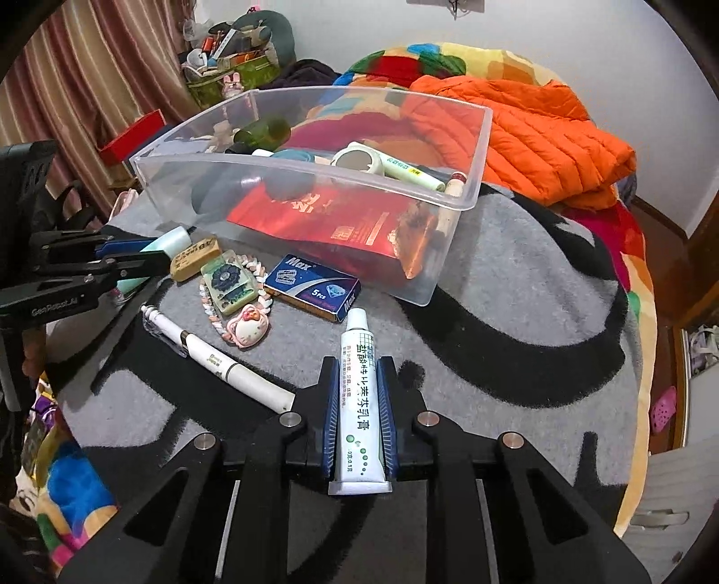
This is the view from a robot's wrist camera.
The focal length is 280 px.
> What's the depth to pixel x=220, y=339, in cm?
Approximately 14 centimeters
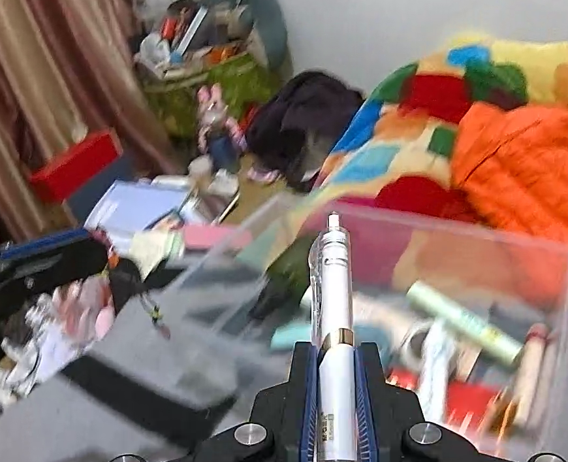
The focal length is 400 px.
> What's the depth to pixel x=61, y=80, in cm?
Approximately 157 centimeters
